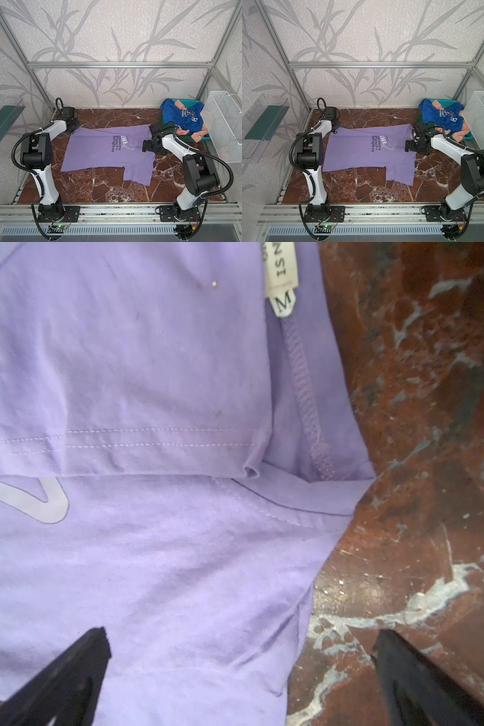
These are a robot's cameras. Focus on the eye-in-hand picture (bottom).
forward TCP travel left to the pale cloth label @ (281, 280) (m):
0.078
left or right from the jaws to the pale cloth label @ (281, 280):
right
